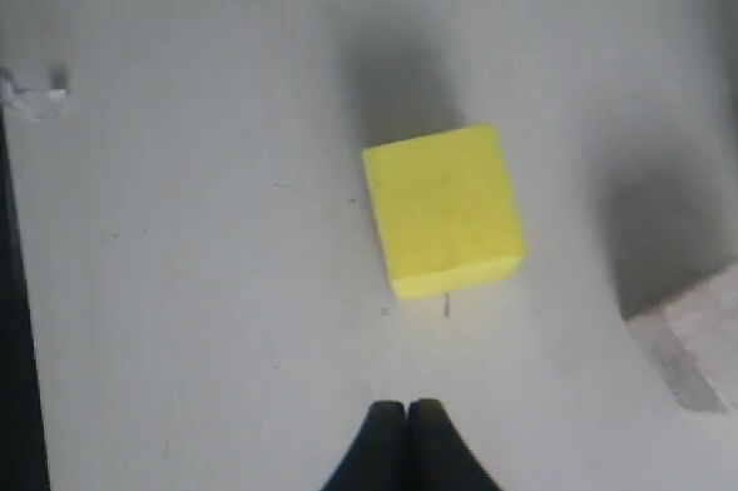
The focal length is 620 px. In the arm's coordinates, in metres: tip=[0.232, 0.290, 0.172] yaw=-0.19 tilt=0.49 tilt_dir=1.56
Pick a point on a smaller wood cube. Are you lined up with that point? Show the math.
Smaller wood cube: pixel (727, 330)
Going straight down, the gripper lands at: (430, 392)
Gap right in the picture: about 0.125 m
Gap up in the picture: about 0.031 m
Picture right, in the arm's axes = (cos(yaw), sin(yaw)) = (cos(-0.19), sin(-0.19)) = (0.982, -0.189)
Picture up, in the arm's axes = (-sin(yaw), cos(yaw)) = (0.189, 0.982)
Move = gap right * picture right + gap up * picture up = 0.125 * (0.982, -0.189) + 0.031 * (0.189, 0.982) = (0.129, 0.007) m
New position = tip + move = (0.232, 0.290) + (0.129, 0.007) = (0.361, 0.297) m
Length of the move = sqrt(0.129^2 + 0.007^2) = 0.129 m
Lined up (within 0.02 m)? 0.129 >= 0.02, so no
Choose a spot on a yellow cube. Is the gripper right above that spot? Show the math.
Yellow cube: pixel (444, 211)
Going straight down, the gripper lands at: (430, 392)
Gap right in the picture: about 0.006 m
Gap up in the picture: about 0.080 m
Picture right, in the arm's axes = (cos(yaw), sin(yaw)) = (cos(-0.19), sin(-0.19)) = (0.982, -0.189)
Picture up, in the arm's axes = (-sin(yaw), cos(yaw)) = (0.189, 0.982)
Move = gap right * picture right + gap up * picture up = 0.006 * (0.982, -0.189) + 0.080 * (0.189, 0.982) = (0.021, 0.077) m
New position = tip + move = (0.232, 0.290) + (0.021, 0.077) = (0.253, 0.367) m
Length of the move = sqrt(0.021^2 + 0.077^2) = 0.080 m
Lined up (within 0.02 m)? 0.080 >= 0.02, so no
